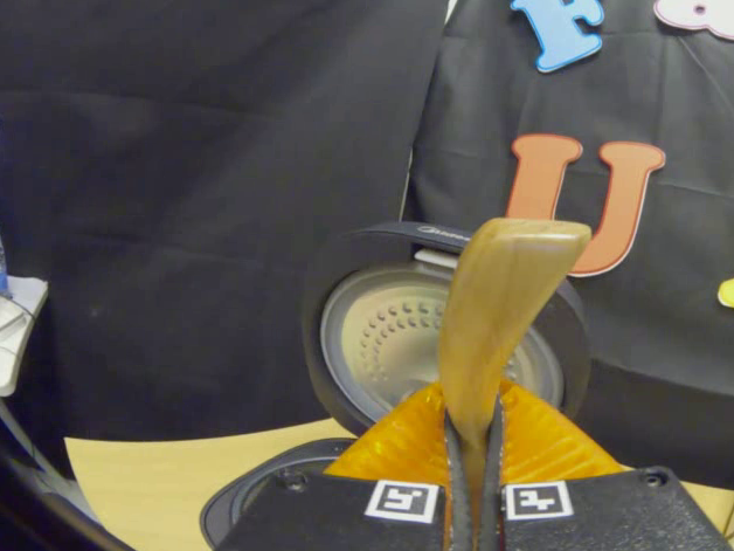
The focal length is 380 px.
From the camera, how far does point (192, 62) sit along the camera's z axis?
669mm

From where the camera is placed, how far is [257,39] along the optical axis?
728 millimetres

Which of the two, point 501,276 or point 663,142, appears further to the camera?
point 663,142

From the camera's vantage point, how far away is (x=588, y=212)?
1.935 ft

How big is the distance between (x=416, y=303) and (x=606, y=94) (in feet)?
2.208

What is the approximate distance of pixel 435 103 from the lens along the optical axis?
838mm

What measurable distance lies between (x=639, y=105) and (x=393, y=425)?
0.736 metres

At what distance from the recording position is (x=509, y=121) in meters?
0.717

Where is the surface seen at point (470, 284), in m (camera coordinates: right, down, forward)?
(0.027, 0.003, 0.097)

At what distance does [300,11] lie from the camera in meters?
0.743

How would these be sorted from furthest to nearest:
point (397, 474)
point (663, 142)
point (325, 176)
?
1. point (325, 176)
2. point (663, 142)
3. point (397, 474)

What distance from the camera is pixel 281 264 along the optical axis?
3.265 feet

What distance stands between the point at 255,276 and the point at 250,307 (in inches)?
3.80

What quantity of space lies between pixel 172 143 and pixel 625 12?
42.47 inches

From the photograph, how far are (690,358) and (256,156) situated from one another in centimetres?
104.0

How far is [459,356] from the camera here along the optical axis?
106mm

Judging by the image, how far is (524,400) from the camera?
0.119 m

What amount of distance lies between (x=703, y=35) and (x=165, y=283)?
1.344 metres

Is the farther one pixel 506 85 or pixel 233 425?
pixel 233 425

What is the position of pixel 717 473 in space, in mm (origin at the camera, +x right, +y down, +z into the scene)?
(582, 464, 368)

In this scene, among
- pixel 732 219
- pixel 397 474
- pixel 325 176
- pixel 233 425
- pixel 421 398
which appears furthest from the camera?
pixel 233 425

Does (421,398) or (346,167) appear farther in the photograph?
(346,167)

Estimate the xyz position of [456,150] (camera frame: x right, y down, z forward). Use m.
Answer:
(0.199, -0.328, 0.807)
